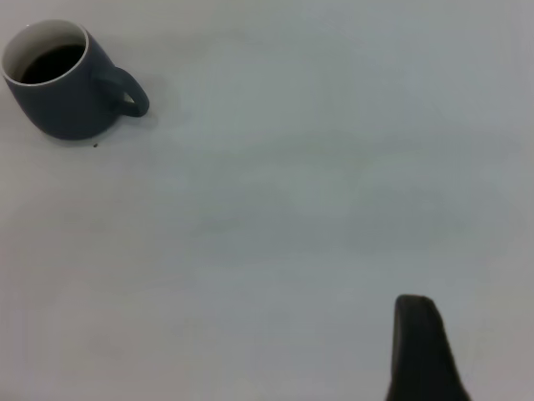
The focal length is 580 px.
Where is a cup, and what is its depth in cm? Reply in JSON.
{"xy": [63, 95], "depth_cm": 49.7}
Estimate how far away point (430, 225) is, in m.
0.504
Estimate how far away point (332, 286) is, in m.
0.481
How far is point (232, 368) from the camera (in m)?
0.453
